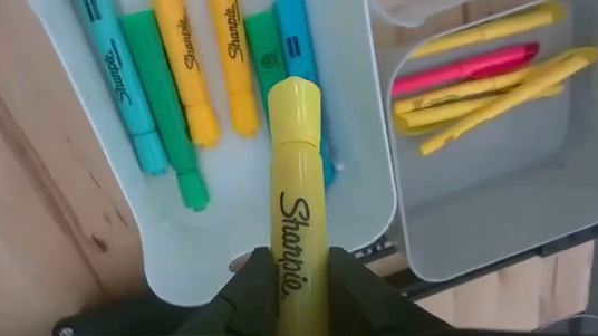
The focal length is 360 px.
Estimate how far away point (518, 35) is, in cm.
24.7
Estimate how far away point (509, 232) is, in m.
0.232
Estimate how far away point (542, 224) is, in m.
0.230
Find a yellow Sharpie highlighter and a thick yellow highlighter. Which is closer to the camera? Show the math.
Yellow Sharpie highlighter: pixel (549, 74), depth ~ 24.7 cm
Thick yellow highlighter: pixel (299, 241), depth ~ 9.5 cm
Comparison: 9.5 < 24.7
Closer to the camera: thick yellow highlighter
